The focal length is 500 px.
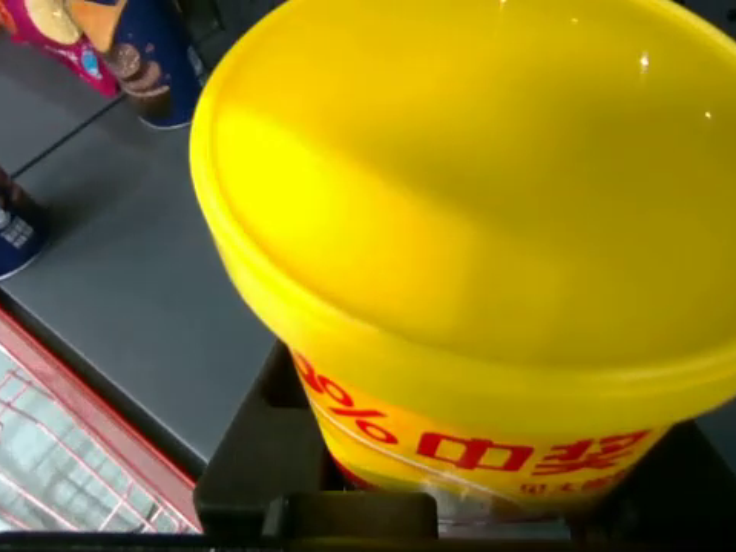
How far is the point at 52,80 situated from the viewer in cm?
45.9

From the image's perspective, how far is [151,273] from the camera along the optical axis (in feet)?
1.04

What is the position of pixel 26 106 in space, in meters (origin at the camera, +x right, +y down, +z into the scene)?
(-0.284, -0.142, 0.442)

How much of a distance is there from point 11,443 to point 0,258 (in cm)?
120.2

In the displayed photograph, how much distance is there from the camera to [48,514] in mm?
1172

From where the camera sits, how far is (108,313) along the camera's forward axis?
306 mm

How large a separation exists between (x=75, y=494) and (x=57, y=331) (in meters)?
1.09

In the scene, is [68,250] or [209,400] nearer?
[209,400]

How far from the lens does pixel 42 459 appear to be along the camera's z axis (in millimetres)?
1229

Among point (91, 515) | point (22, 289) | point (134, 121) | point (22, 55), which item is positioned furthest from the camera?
point (91, 515)

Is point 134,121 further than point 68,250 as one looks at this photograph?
Yes

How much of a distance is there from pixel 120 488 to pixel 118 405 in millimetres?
1049

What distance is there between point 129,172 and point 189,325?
14.4 cm

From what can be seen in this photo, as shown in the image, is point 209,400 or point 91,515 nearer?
point 209,400

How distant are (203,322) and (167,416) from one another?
0.05 metres

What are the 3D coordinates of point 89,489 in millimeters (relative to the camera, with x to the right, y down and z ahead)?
(-619, 479, 1173)

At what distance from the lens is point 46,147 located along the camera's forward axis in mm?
404

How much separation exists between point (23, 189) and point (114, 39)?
0.13 meters

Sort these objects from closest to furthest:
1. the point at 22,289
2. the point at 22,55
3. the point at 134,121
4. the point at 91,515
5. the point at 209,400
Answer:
the point at 209,400, the point at 22,289, the point at 134,121, the point at 22,55, the point at 91,515

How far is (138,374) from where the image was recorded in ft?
0.92

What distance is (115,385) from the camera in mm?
280

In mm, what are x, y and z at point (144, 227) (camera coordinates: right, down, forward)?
(-144, -32, 339)

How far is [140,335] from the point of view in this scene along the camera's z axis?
0.29 metres
